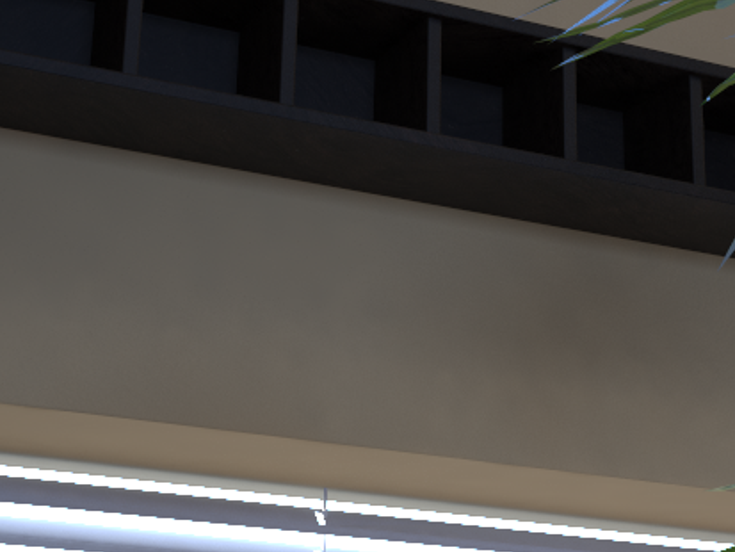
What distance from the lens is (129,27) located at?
6.39 ft

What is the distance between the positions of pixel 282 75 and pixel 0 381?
53cm

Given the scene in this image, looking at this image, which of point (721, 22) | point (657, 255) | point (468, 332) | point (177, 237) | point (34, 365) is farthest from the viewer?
point (721, 22)

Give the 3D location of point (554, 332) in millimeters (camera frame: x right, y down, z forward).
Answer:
(272, 82, 2348)

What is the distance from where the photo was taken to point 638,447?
236cm

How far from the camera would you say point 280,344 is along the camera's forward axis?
7.06 ft

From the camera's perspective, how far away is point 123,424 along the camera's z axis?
6.79 feet

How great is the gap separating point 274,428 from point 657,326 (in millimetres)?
655

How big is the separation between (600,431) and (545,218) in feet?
1.06

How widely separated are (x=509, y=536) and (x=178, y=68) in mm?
1001

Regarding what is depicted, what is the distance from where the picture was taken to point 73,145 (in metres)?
2.09

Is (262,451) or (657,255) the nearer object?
(262,451)

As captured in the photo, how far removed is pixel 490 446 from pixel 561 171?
1.31 feet

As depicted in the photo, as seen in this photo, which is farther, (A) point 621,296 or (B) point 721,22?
(B) point 721,22

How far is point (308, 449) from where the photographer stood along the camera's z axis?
2200 millimetres

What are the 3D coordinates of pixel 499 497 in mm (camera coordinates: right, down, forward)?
(208, 353, 2553)

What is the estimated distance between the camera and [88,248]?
206 cm

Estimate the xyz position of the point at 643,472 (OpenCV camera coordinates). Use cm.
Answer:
(40, 29, 235)

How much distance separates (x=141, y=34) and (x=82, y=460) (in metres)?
0.66

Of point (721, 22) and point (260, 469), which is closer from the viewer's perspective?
point (260, 469)

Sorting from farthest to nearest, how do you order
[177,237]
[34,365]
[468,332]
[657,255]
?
1. [657,255]
2. [468,332]
3. [177,237]
4. [34,365]

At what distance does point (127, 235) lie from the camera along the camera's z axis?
82.4 inches

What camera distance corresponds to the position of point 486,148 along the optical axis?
2.12m
